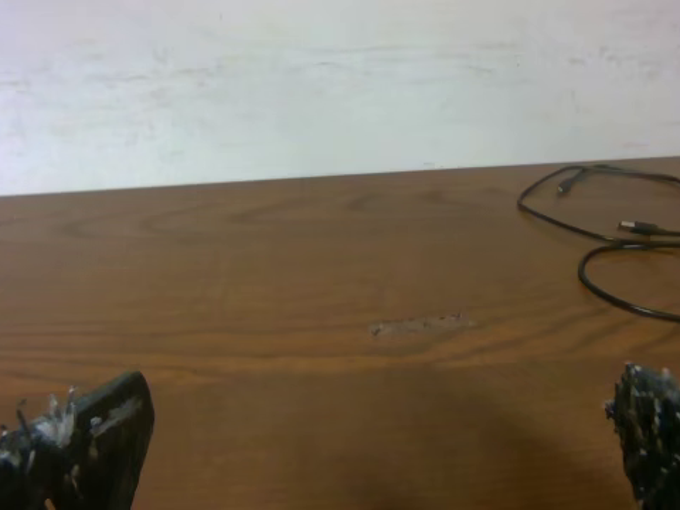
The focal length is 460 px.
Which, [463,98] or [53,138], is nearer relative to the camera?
[463,98]

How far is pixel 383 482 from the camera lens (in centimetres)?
25.4

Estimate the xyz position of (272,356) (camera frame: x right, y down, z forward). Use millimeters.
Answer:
(-49, 75, 346)

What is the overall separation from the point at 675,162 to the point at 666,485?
25.73 inches

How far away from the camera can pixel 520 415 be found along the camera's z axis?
28.0cm

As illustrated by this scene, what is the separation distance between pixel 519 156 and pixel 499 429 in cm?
42.9

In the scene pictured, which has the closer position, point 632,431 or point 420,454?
point 632,431

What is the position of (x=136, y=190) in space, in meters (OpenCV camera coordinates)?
(-0.269, -0.086, 0.631)

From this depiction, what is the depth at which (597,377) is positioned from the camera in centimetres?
29.8

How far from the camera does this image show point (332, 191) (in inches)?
22.67

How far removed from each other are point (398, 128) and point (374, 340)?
0.33m

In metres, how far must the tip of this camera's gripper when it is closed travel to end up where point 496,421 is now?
0.22

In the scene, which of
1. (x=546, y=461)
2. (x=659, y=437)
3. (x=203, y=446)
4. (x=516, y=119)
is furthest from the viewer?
(x=516, y=119)

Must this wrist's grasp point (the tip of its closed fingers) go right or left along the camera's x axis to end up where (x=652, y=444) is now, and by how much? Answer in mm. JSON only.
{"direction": "right", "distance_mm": 50}

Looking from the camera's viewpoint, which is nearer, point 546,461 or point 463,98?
point 546,461

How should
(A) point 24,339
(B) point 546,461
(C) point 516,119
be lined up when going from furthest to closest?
(C) point 516,119, (A) point 24,339, (B) point 546,461

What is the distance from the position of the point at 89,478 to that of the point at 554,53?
60.7 centimetres

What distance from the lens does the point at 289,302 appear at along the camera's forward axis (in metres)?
0.40

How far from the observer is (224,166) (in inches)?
24.39

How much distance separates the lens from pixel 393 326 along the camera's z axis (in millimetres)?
361

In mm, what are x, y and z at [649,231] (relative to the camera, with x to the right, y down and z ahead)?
(312, -23, 438)

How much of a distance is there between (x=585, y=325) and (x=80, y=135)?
614 mm

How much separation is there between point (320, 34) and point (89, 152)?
334mm

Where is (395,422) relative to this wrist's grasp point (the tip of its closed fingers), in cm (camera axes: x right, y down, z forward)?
(2.9, 7.1, 19.1)

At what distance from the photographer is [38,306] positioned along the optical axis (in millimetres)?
424

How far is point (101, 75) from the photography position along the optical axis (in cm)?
56.1

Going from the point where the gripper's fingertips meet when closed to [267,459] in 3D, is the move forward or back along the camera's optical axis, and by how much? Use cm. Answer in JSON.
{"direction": "forward", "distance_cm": 18.0}
